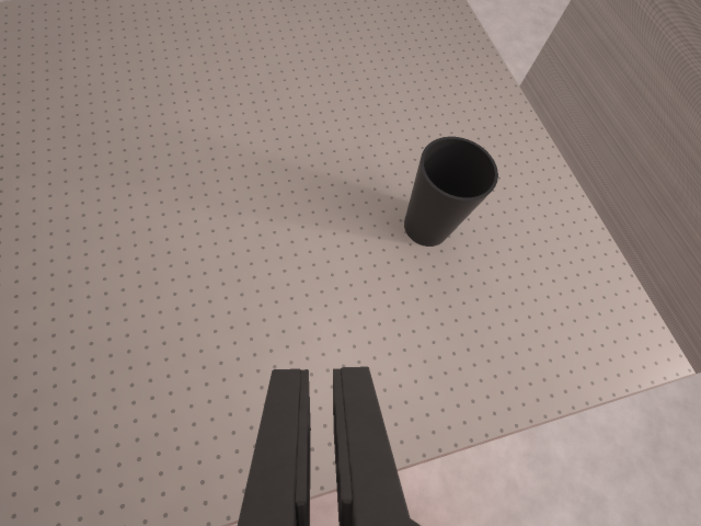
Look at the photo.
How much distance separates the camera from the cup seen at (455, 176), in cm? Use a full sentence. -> Seen from the camera, the cup seen at (455, 176) lies at a depth of 46.3 centimetres.
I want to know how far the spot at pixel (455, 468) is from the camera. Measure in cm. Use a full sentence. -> By my estimate, the spot at pixel (455, 468) is 118.6 centimetres from the camera.
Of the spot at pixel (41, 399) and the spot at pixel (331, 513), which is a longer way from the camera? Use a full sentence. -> Of the spot at pixel (41, 399) and the spot at pixel (331, 513), the one with the larger depth is the spot at pixel (331, 513).
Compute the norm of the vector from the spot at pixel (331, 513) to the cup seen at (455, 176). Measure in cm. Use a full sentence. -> A straight line from the spot at pixel (331, 513) to the cup seen at (455, 176) would be 95.8 centimetres long.
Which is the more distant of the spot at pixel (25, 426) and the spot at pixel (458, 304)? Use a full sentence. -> As for the spot at pixel (25, 426) and the spot at pixel (458, 304), the farther away is the spot at pixel (458, 304).
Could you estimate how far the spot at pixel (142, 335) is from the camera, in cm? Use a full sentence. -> From the lens, the spot at pixel (142, 335) is about 40.7 centimetres away.
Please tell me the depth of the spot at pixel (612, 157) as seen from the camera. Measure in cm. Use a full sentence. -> From the viewpoint of this photo, the spot at pixel (612, 157) is 86.7 centimetres away.
